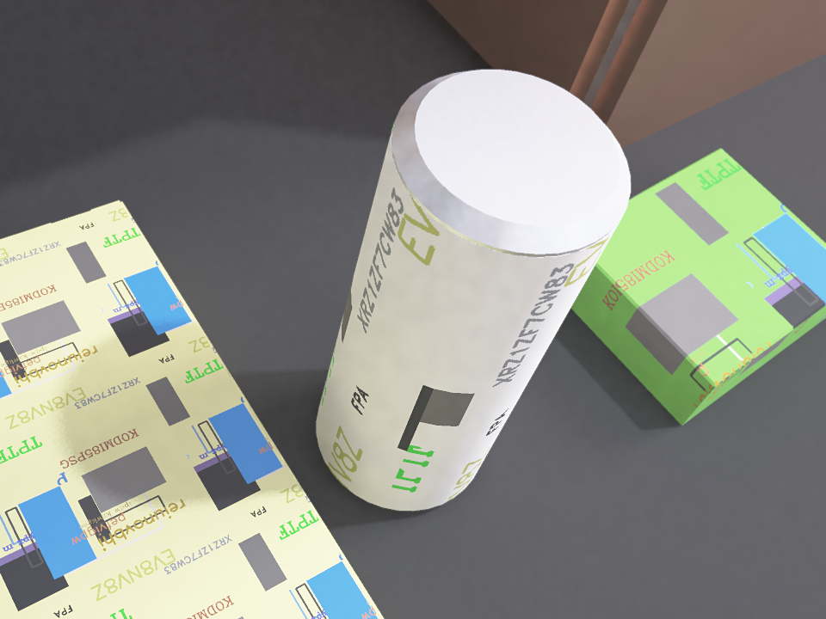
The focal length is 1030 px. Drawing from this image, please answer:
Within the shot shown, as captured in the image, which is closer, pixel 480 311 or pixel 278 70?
pixel 480 311

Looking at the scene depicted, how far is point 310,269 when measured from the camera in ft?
1.169

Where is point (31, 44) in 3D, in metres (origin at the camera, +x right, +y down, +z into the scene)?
(-0.144, -0.100, 0.390)

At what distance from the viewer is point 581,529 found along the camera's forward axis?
32.0 centimetres

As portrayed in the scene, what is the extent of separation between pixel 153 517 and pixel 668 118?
0.903ft

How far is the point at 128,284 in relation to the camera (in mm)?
302

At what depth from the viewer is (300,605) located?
258mm

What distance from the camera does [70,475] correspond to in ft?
0.869

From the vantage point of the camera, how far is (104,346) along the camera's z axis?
28.8cm

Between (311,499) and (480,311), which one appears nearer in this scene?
(480,311)

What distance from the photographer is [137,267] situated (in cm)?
30.6

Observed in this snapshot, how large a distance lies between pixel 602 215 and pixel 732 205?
0.184m

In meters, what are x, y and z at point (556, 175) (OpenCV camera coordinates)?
(0.030, -0.028, 0.215)

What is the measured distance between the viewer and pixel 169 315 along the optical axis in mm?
299

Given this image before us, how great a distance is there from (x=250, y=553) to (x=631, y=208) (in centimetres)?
18.6

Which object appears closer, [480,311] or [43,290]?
[480,311]

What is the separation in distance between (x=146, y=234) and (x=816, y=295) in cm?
23.3
